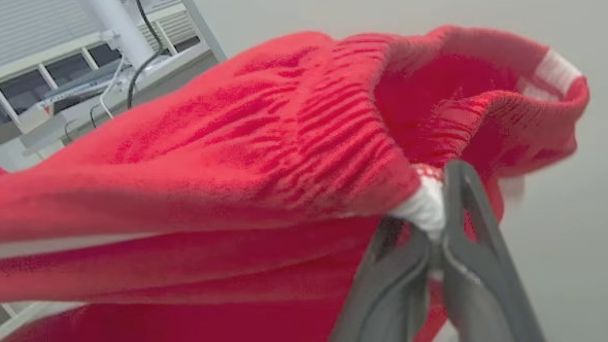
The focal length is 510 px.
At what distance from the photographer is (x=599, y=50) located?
414 millimetres

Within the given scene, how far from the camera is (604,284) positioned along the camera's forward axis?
1.788 feet

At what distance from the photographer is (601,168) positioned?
1.561ft

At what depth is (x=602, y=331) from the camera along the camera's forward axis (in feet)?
1.901

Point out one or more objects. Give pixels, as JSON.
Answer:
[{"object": "red shorts", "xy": [236, 137]}]

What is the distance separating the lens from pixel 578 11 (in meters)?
0.408
